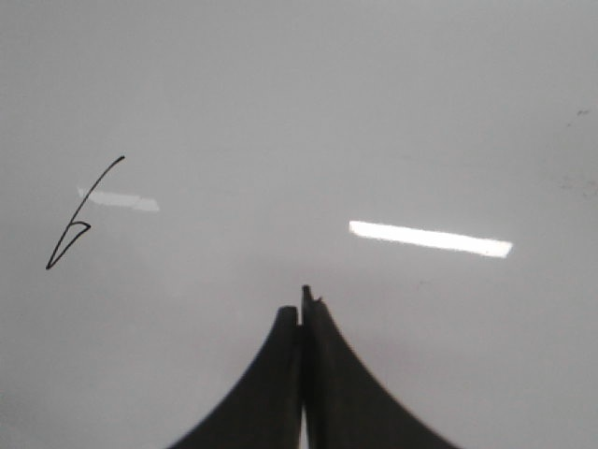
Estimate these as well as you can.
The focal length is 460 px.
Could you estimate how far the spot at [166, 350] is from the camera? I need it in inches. The depth is 16.0 in.
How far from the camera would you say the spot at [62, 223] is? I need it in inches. It's about 17.2 in away.
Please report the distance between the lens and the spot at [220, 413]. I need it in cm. The spot at [220, 413] sits about 7.0 cm away.
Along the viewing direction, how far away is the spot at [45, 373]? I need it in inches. It's about 16.9 in away.
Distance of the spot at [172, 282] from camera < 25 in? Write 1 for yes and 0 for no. 1
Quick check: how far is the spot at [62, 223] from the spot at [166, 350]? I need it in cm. About 15.7 cm.
